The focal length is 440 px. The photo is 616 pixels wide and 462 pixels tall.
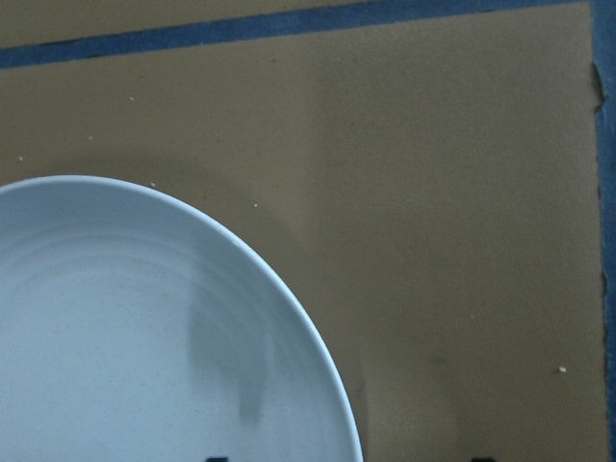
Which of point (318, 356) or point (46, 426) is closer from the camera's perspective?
point (318, 356)

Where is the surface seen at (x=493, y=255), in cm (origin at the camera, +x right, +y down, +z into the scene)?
(6.8, 1.0, 16.5)

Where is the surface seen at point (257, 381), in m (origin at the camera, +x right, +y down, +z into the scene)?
(-0.020, 0.060, 0.175)

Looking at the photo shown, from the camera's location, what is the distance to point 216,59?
0.618 ft

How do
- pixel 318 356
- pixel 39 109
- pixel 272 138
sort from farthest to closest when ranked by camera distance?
pixel 39 109, pixel 272 138, pixel 318 356

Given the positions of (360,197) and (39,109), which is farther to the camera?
(39,109)

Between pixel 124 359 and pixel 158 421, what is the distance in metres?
0.029

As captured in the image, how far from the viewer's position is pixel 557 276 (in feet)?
0.528

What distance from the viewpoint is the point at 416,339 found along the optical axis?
17.0 centimetres

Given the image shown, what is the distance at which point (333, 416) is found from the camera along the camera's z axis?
161 millimetres

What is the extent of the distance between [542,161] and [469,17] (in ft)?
0.200

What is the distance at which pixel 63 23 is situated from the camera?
0.666 ft

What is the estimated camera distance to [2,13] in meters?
0.209

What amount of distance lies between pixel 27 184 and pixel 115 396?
0.307ft

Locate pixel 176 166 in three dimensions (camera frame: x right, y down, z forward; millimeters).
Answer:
(-57, -27, 190)

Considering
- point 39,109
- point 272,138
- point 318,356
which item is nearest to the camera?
point 318,356

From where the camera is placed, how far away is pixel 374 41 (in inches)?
6.92

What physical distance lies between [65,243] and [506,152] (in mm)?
180

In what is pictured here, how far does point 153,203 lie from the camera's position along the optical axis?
17.0 centimetres

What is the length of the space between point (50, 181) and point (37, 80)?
2.56 inches

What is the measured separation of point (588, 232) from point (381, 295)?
0.254 feet

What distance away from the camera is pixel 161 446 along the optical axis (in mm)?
184

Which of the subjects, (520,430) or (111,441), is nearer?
(520,430)
